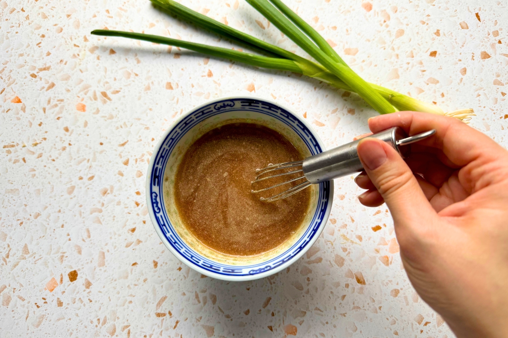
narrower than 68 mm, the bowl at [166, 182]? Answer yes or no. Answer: No.
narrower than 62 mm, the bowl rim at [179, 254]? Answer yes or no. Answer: No.
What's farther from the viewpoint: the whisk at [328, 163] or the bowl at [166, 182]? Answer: The bowl.
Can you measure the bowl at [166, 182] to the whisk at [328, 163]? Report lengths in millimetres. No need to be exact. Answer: Roughly 106 mm.
